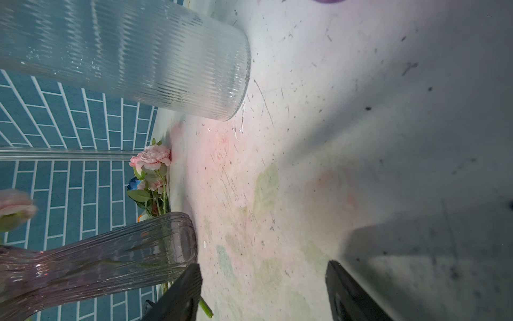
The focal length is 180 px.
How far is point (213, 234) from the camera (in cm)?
24.4
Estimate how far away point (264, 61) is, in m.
0.15
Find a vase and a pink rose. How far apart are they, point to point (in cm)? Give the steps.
Vase: pixel (139, 255), depth: about 26.6 cm
Pink rose: pixel (155, 155), depth: about 41.3 cm
Offset in the image plane: about 15.7 cm
Depth offset = 41.3 - 26.6 = 14.7 cm
Distance = sqrt(offset in the image plane^2 + depth offset^2) = sqrt(15.7^2 + 14.7^2) = 21.5 cm
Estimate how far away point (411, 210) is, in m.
0.08
